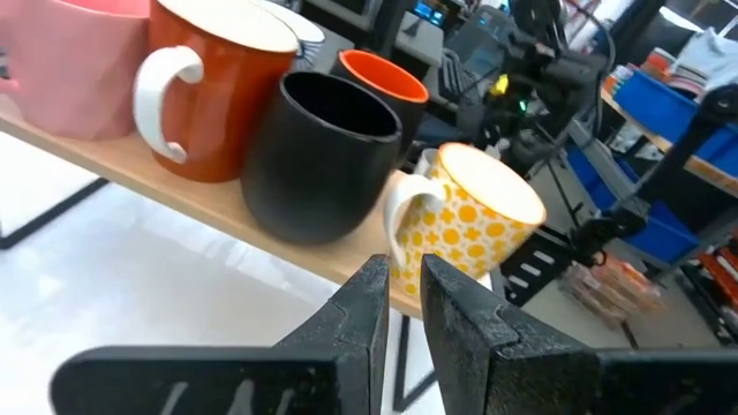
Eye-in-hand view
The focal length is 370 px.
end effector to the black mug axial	127 millimeters.
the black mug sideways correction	43 millimeters to the left.
